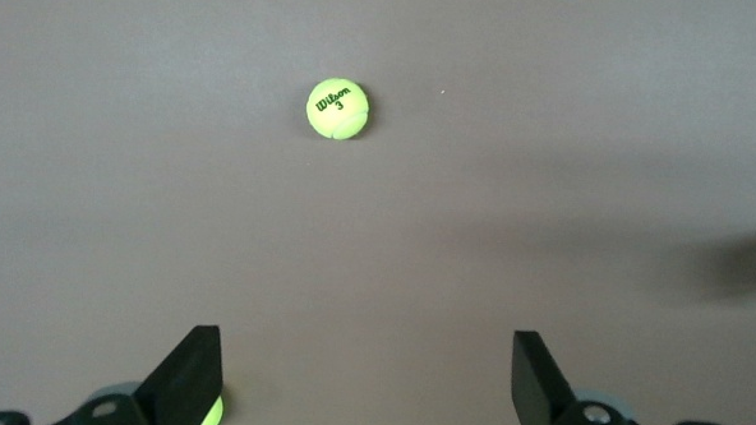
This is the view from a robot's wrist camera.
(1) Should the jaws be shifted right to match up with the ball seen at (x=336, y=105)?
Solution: No.
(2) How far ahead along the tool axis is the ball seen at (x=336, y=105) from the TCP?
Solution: Around 0.381 metres.
